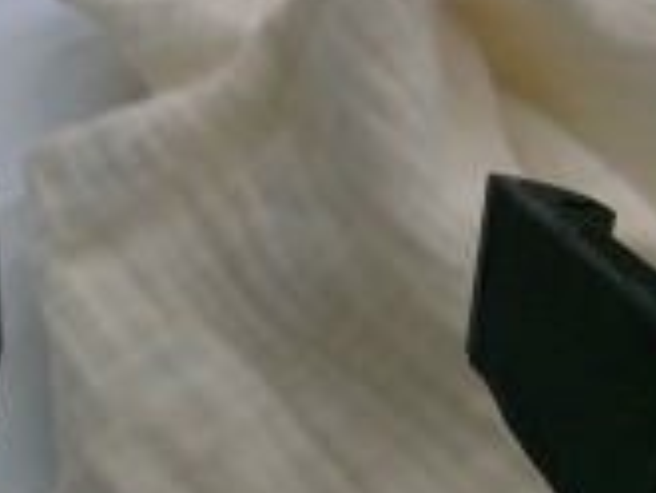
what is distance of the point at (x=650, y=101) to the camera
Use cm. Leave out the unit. 19.3
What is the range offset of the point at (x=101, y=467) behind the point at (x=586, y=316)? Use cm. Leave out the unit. 7.5
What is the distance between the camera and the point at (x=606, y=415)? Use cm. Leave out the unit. 8.3
